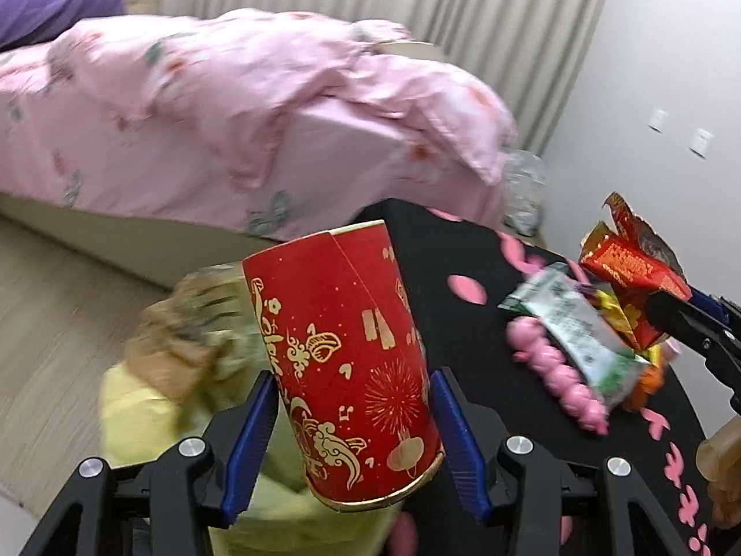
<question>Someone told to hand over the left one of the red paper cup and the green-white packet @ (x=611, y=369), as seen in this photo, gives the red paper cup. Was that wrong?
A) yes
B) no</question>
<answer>B</answer>
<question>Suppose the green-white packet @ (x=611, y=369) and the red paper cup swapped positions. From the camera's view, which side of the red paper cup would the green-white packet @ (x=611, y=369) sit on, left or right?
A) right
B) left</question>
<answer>B</answer>
